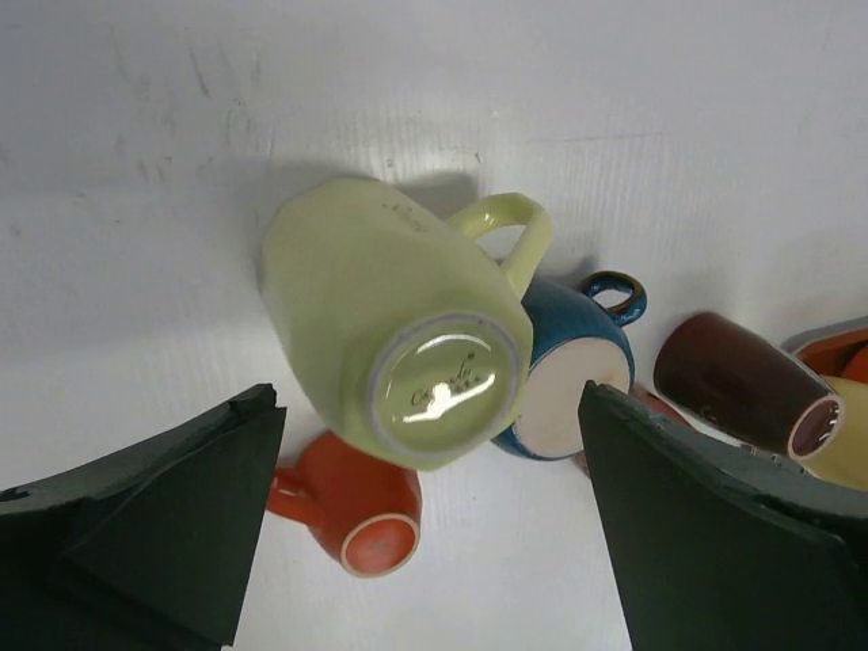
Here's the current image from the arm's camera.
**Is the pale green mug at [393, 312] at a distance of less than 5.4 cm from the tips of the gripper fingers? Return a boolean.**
True

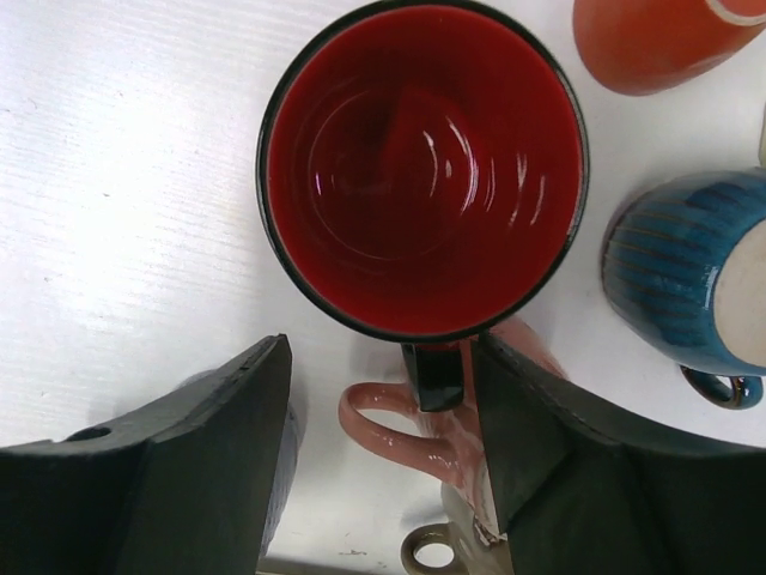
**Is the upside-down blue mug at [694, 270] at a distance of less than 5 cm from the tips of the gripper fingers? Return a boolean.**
False

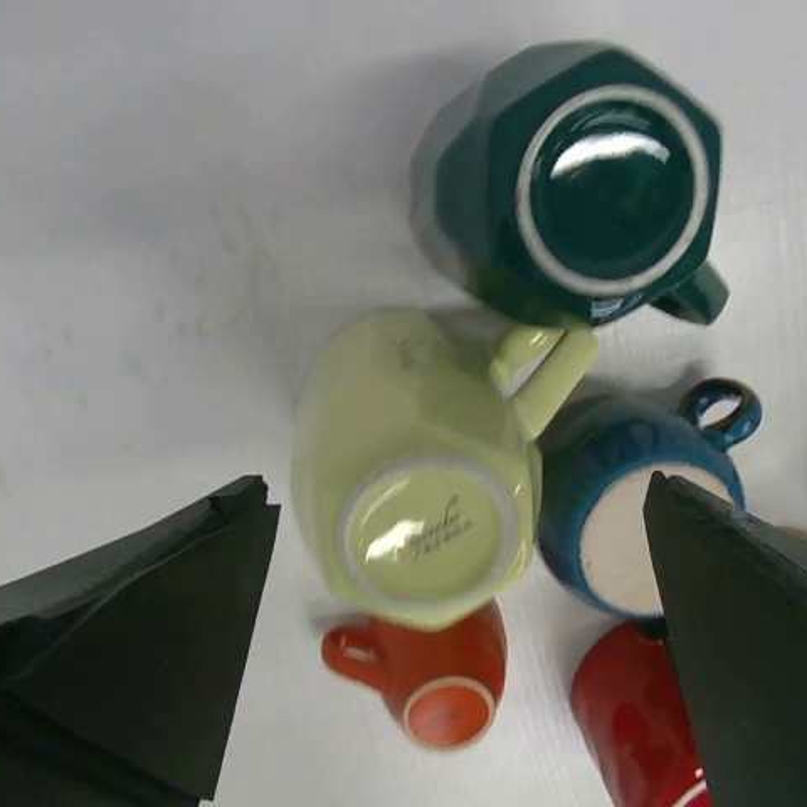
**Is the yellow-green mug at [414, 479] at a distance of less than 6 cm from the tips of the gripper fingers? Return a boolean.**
True

